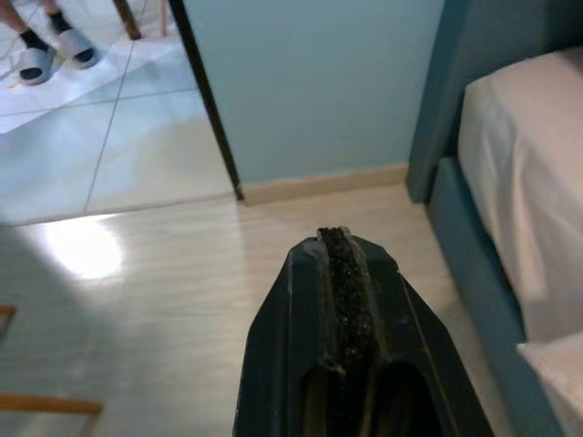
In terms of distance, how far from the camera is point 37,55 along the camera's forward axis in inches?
52.39

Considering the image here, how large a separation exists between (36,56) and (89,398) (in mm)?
1207

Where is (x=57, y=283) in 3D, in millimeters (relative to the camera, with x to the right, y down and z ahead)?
(-579, 167, 899)

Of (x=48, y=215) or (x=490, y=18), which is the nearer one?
(x=490, y=18)

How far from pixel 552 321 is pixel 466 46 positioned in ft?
1.41

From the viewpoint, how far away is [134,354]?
2.684ft

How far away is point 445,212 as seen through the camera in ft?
2.62

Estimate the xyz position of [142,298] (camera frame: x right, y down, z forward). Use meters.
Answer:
(-0.359, 0.195, 0.868)

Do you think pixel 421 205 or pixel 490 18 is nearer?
pixel 490 18

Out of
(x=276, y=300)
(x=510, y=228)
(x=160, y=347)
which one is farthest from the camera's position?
(x=160, y=347)

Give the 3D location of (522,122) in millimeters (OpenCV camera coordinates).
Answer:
(325, -133, 535)

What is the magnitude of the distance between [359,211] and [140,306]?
1.880ft

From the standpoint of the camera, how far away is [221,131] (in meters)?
0.81

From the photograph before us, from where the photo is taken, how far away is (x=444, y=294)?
82.5cm

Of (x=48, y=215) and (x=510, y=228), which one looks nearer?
(x=510, y=228)

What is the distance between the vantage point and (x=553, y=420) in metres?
0.52

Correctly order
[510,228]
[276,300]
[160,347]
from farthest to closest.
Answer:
[160,347], [510,228], [276,300]

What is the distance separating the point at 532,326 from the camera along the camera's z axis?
0.53 metres

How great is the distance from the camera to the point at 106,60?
1.38 meters

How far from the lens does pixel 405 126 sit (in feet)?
2.76

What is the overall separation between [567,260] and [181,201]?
844 mm

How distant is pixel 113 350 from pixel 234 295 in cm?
29.3

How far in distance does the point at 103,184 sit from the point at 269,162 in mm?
512
